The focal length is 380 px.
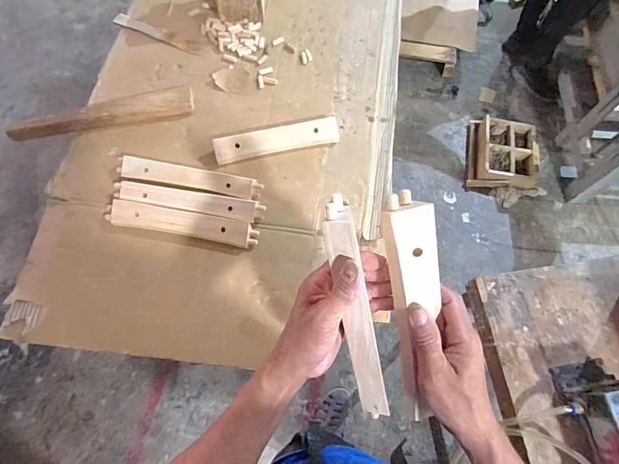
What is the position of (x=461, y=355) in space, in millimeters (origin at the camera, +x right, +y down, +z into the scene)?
(145, 118, 354)

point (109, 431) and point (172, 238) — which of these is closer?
point (172, 238)

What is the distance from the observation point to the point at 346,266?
0.350 metres

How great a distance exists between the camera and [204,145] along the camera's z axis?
2.612ft

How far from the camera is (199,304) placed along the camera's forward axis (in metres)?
0.688

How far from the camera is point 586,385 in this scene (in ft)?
1.960

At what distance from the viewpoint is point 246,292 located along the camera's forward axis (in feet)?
2.259

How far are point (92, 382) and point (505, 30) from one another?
255.6 centimetres

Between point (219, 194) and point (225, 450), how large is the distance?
467 millimetres

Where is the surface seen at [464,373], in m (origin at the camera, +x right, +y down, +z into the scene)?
(0.145, 0.132, 0.344)

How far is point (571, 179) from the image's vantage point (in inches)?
63.05

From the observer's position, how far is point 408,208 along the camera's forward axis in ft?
1.149

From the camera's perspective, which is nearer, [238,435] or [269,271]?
[238,435]

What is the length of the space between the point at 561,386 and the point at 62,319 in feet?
2.788

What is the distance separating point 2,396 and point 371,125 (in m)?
1.518

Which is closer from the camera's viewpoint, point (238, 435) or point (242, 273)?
point (238, 435)

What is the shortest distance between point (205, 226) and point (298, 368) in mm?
409

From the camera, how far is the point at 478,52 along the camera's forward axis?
1837 mm

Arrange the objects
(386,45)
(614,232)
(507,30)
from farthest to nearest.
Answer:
(507,30) > (614,232) > (386,45)

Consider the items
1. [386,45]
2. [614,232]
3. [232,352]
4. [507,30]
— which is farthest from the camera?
[507,30]

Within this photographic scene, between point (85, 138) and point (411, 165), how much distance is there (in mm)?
1327

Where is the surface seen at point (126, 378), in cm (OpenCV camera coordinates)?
(-64.3, 51.7, 138.7)

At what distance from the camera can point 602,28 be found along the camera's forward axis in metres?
1.490
